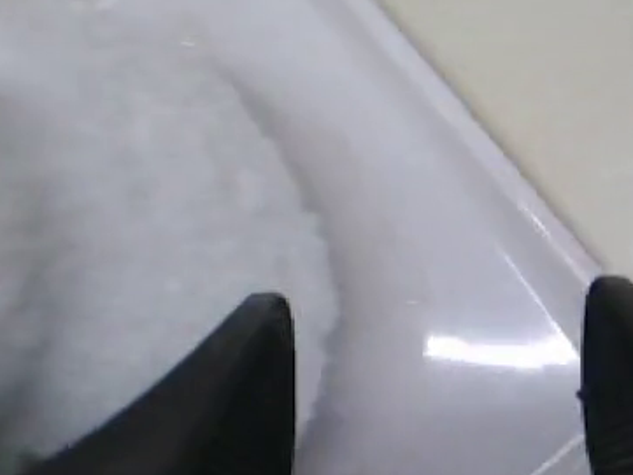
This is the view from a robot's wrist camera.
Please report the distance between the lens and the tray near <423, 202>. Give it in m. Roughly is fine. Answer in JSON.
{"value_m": 0.28}
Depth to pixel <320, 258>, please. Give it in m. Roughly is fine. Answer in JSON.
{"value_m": 0.25}
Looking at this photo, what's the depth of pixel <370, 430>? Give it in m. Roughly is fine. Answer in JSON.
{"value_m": 0.28}
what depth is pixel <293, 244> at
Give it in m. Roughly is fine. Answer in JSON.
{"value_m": 0.24}
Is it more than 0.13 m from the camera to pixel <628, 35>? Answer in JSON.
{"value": true}
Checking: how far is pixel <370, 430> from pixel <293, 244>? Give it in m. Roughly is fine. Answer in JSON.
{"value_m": 0.07}
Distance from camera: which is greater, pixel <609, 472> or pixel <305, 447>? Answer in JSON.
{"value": "pixel <305, 447>"}
